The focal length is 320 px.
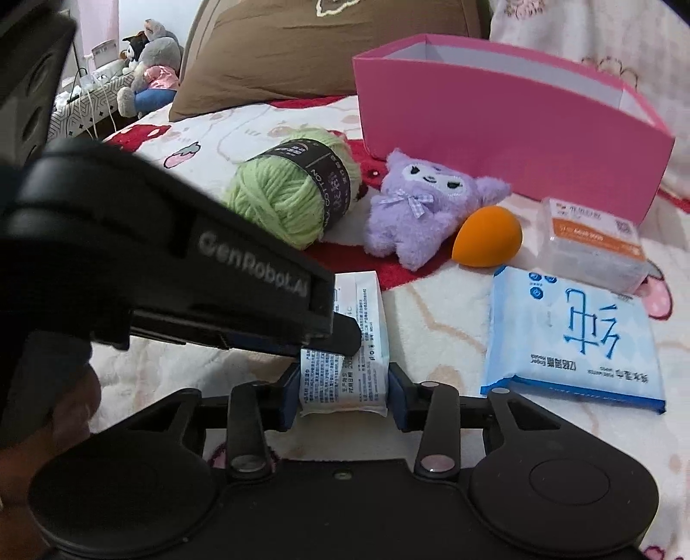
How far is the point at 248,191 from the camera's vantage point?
0.621 feet

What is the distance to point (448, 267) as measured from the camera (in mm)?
220

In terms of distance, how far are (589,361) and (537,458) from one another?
12.7 centimetres

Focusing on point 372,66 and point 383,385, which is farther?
point 372,66

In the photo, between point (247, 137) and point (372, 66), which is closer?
point (372, 66)

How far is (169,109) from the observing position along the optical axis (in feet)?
2.211

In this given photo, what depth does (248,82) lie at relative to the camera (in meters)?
0.511

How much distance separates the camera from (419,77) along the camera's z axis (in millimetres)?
229

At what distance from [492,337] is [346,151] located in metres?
0.181

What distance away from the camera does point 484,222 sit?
0.204 m

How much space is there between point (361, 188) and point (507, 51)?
12.40 inches

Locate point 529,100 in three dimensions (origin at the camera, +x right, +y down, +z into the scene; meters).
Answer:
(0.150, -0.160, 0.191)

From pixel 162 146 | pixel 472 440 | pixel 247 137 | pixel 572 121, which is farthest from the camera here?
pixel 162 146

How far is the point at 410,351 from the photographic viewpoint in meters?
0.180

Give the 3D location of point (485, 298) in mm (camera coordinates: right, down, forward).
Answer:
(95, -1, 199)

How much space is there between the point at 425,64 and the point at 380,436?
281 mm

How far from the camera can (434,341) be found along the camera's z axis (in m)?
0.183

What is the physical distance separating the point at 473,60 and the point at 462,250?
0.349 meters

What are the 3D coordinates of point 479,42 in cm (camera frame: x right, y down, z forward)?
(19.2, -36.0, 31.2)

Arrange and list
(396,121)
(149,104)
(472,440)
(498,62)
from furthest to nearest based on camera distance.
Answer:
(149,104) → (498,62) → (396,121) → (472,440)

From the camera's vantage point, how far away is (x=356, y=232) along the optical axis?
0.832 feet

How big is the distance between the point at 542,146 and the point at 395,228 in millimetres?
158
